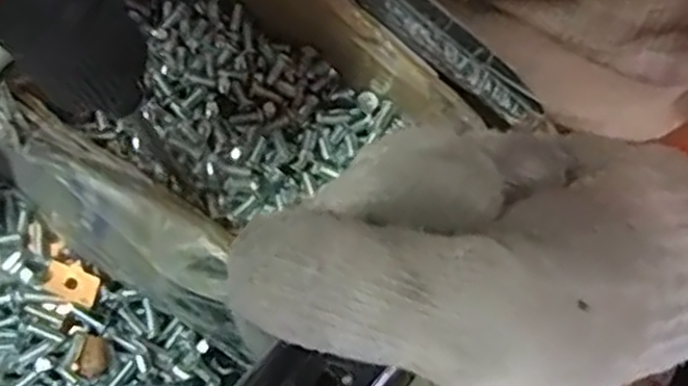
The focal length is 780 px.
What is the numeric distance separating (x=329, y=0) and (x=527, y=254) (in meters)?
0.130

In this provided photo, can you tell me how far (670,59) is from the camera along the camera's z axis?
303 millimetres

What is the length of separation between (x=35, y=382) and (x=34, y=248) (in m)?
0.049

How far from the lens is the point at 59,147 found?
0.247 meters

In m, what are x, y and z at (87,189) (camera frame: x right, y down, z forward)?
(-0.084, -0.001, 0.250)

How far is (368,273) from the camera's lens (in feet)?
0.540

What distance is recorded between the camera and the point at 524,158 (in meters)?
0.200

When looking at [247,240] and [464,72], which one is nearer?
[247,240]

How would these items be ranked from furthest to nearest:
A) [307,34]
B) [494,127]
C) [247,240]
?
[307,34]
[494,127]
[247,240]

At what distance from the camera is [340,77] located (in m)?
0.295

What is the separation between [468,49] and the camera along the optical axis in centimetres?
26.0

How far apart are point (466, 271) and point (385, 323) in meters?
0.020

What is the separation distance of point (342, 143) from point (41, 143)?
4.13 inches

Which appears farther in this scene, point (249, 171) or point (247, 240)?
point (249, 171)

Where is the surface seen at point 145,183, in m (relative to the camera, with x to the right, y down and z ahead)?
(-0.064, -0.003, 0.246)

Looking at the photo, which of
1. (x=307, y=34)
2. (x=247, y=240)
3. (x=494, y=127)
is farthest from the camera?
(x=307, y=34)

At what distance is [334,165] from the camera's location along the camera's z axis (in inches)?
11.08

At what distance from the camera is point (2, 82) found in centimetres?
24.4

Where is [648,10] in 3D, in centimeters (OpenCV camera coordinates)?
(10.2, -6.1, 27.6)

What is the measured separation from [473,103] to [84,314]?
0.152 m

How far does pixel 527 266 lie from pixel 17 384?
0.187 m

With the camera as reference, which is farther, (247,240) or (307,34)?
(307,34)

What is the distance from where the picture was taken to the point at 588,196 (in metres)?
0.193
